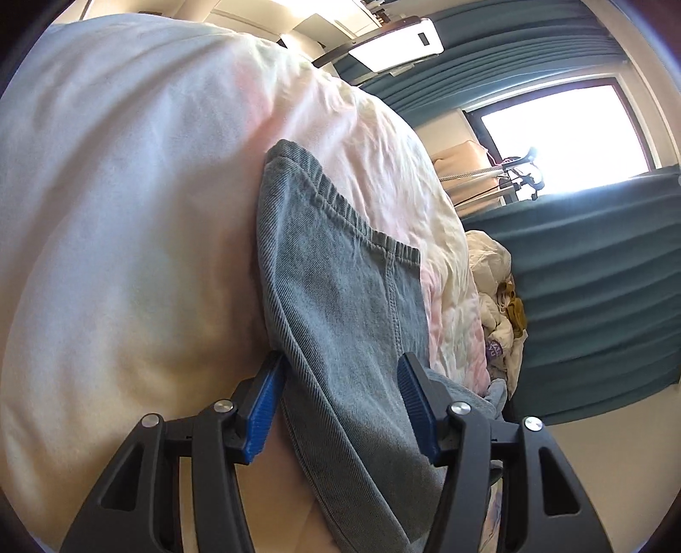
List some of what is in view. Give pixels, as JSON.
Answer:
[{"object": "mirror", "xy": [395, 43]}]

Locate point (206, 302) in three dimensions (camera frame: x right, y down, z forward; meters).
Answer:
(-0.061, 0.005, 0.109)

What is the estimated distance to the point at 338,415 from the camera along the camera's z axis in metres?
0.13

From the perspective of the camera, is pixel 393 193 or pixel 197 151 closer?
pixel 197 151

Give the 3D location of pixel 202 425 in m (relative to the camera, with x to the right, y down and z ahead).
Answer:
(-0.043, 0.042, 0.065)

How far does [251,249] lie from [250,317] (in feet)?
0.12

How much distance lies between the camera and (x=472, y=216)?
1339 millimetres

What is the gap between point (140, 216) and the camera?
84 millimetres

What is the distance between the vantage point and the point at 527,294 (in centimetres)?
131.6

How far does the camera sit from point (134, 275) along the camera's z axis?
0.08m

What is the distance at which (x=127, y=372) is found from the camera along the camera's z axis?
0.07 meters

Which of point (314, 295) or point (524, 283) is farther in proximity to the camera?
point (524, 283)

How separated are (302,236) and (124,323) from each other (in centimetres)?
11.1

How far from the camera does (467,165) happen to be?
1158 mm

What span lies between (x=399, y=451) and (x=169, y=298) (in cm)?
15.8

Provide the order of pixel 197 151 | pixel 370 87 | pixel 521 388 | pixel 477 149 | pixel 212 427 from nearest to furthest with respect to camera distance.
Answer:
pixel 212 427 < pixel 197 151 < pixel 477 149 < pixel 370 87 < pixel 521 388

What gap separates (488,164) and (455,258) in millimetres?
1068

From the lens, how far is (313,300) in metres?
0.16
